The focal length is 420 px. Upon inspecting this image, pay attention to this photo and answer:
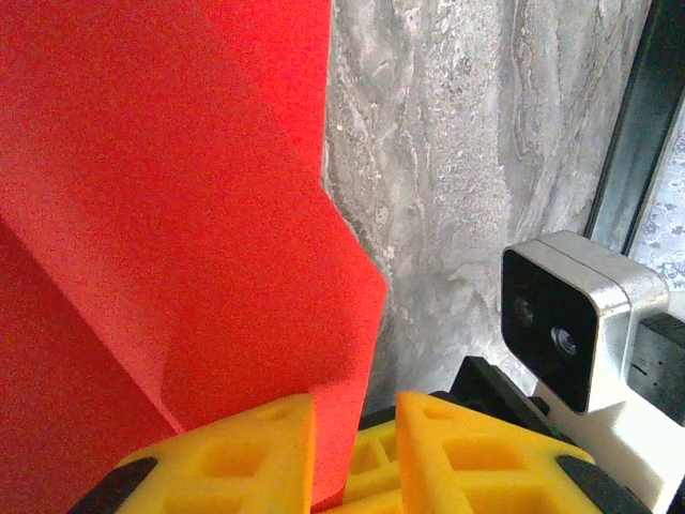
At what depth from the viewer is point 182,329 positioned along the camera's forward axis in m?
0.07

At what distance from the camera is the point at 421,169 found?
136mm

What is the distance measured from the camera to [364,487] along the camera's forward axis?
0.12 meters

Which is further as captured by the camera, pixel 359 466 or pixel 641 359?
pixel 359 466

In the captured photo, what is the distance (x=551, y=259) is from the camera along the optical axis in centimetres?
12.0

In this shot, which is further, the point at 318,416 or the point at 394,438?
the point at 394,438

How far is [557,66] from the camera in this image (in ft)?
0.68

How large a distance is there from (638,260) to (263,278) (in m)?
0.69

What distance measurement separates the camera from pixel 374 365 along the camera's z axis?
0.15 metres

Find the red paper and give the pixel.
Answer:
(161, 214)

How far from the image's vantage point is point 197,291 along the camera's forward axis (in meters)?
0.07

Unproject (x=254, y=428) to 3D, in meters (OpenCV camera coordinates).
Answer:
(-0.016, 0.030, 0.073)

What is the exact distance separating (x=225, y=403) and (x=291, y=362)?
0.047 ft

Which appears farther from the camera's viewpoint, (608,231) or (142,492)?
(608,231)

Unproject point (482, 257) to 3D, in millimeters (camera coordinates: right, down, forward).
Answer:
(67, 0, 208)

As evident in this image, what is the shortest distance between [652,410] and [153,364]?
129 millimetres

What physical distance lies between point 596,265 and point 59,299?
4.79 inches

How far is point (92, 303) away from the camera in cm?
6.1
